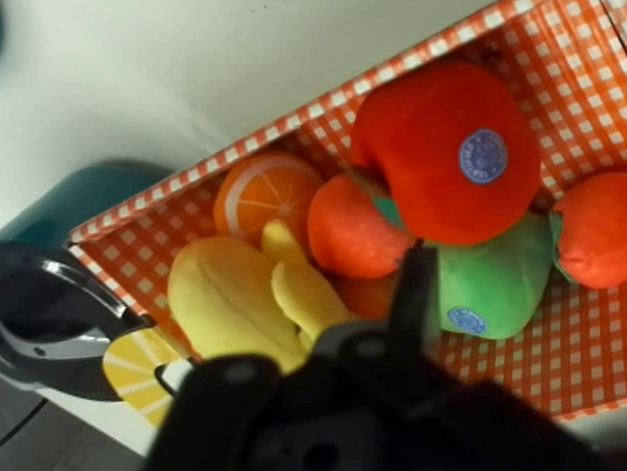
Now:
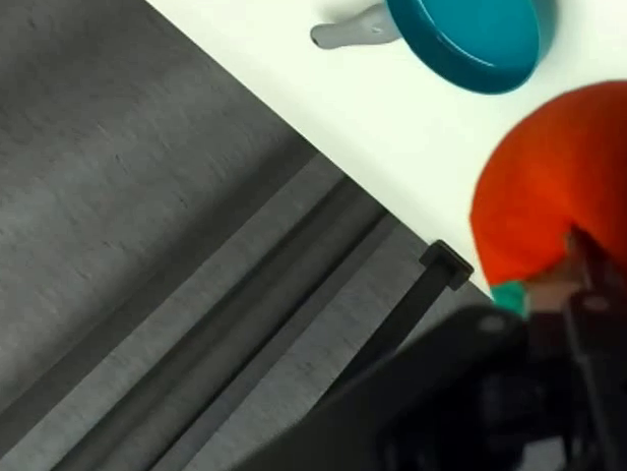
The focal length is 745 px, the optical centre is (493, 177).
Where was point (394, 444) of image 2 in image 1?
on the gripper
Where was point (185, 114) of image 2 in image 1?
out of view
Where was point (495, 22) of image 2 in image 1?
out of view
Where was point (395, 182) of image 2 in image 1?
out of view
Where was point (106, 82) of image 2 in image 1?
out of view
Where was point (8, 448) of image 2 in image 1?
out of view
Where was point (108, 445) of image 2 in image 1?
out of view
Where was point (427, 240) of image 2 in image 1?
out of view
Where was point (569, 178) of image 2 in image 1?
moved
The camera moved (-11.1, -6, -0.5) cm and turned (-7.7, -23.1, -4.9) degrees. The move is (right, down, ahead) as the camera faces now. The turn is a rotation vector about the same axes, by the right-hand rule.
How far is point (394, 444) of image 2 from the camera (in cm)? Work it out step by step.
In image 1: it moves with the camera, so can't triangulate
Depth ≈ 9.5 cm
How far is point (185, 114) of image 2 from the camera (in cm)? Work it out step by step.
In image 1: out of view, so can't triangulate
Depth ≈ 108.8 cm
